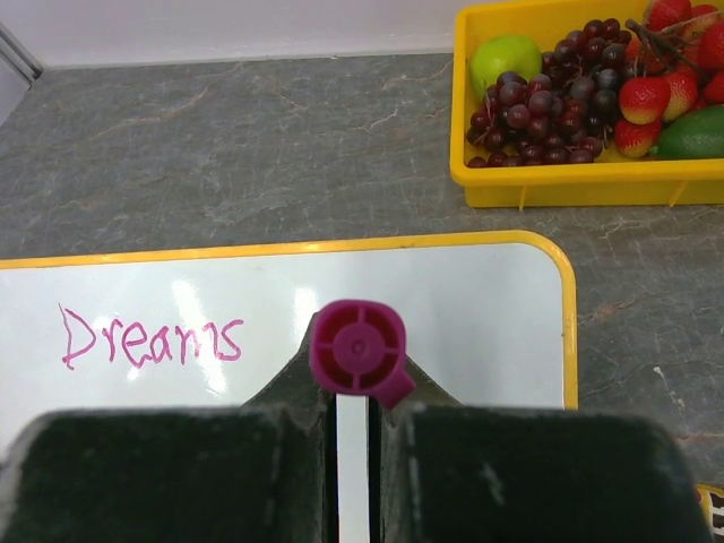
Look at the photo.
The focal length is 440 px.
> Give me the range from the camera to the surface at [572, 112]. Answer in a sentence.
The picture puts the surface at [572, 112] at a depth of 38.9 cm.
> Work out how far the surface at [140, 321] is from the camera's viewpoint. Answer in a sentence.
The camera is separated from the surface at [140, 321] by 24.8 cm.
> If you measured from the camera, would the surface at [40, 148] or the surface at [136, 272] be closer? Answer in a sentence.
Of the surface at [136, 272] and the surface at [40, 148], the one nearer the lens is the surface at [136, 272].
